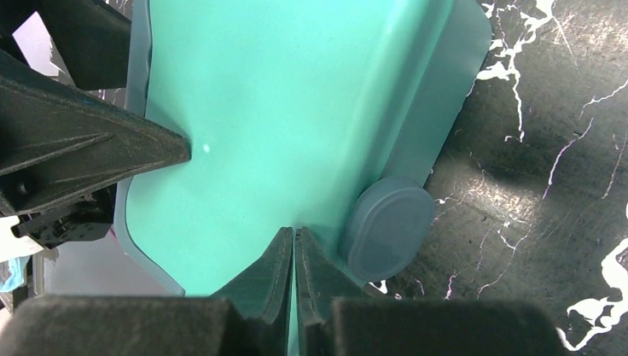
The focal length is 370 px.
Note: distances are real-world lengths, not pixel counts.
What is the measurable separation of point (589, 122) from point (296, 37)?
18.7 cm

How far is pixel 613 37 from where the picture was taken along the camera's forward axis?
0.210 m

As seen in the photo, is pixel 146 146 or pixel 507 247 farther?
pixel 507 247

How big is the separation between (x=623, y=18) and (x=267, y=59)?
197 millimetres

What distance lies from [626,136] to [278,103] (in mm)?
200

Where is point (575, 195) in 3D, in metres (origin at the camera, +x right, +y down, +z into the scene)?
(0.159, 0.011, 0.231)

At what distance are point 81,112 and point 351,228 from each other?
12.0 cm

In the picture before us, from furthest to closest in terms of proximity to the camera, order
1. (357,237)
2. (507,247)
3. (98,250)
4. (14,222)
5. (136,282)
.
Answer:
(98,250) > (136,282) > (14,222) > (507,247) > (357,237)

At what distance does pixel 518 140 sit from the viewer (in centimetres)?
24.2

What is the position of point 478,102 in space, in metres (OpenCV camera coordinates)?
(0.109, -0.050, 0.251)

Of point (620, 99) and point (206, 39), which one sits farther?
point (620, 99)

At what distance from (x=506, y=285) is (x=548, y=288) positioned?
25 mm

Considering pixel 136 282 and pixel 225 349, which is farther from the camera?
pixel 136 282

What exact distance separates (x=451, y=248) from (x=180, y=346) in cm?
27.5

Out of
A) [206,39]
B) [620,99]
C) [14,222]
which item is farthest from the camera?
[14,222]

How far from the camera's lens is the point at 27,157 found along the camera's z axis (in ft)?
0.490

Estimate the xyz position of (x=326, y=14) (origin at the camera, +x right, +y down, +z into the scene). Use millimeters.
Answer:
(4, -57, 131)

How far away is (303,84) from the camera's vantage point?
141 millimetres

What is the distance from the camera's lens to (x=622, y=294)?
227mm

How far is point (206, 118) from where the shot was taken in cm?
17.1

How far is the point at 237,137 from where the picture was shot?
0.163 metres

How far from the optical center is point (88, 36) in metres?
0.213

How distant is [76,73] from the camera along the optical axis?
0.226m
